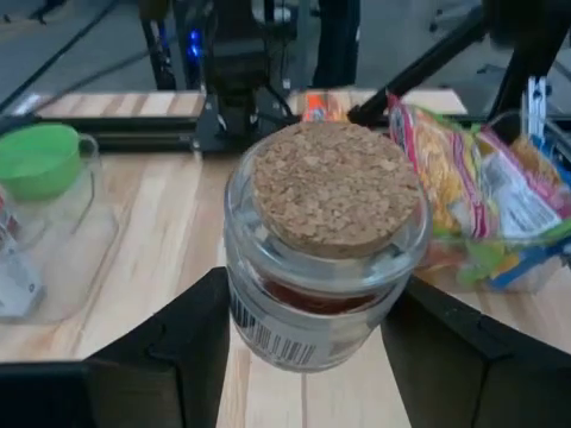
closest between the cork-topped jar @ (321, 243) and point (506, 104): the cork-topped jar @ (321, 243)
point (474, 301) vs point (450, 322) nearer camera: point (450, 322)
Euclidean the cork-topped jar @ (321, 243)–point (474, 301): 36.6 cm
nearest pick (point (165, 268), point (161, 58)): point (165, 268)
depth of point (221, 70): 45.5 cm
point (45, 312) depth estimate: 35.3 cm
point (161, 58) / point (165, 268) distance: 224.8 cm
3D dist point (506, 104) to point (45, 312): 57.8 cm
